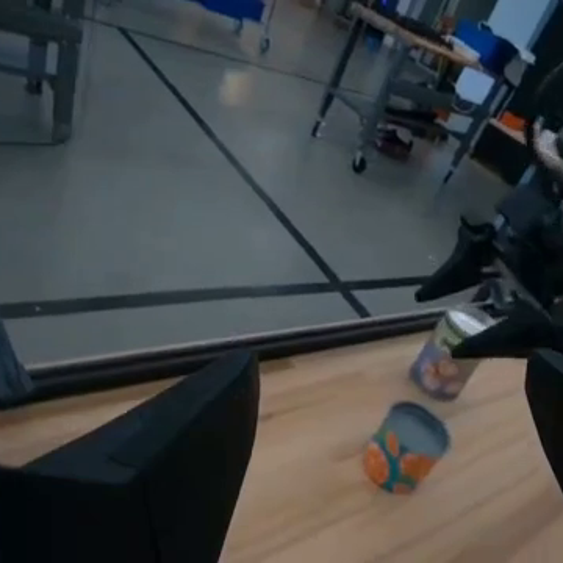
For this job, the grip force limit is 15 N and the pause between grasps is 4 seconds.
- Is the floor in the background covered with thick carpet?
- No, it's a smooth hard floor.
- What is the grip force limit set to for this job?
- 15 N
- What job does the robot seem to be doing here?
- Picking up or moving cans.
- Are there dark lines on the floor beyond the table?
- Yes, dark lines cross it.
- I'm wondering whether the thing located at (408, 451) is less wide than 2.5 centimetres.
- no
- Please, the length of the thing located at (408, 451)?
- 8.4 centimetres
